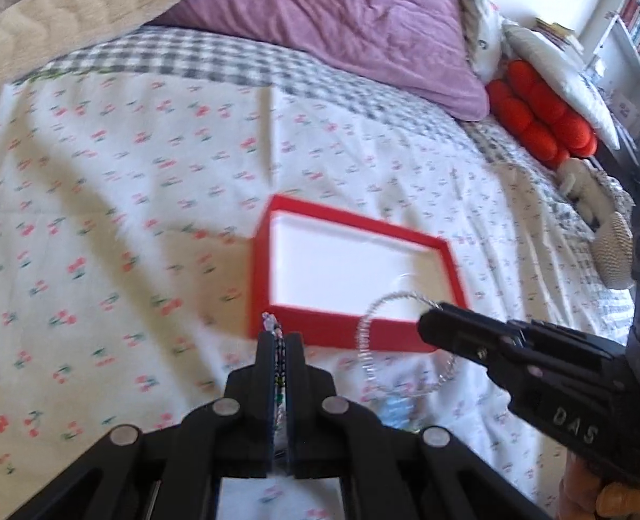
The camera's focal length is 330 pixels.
The camera is separated from the cherry-print sheet at (x=79, y=224) by 8.0 in.
distance from the cherry-print sheet at (x=79, y=224) to pixel (x=369, y=359) is roughly 9.9 in
From the camera, pixel (x=78, y=111) is more distant than pixel (x=321, y=325) by 1.4 in.
The camera is separated from pixel (x=0, y=196) by 7.2 in.
Pixel (x=78, y=111) and pixel (x=180, y=38) sit about 8.4 in from each other.
Of pixel (x=160, y=383) and pixel (x=180, y=38), the camera is closer to pixel (x=160, y=383).
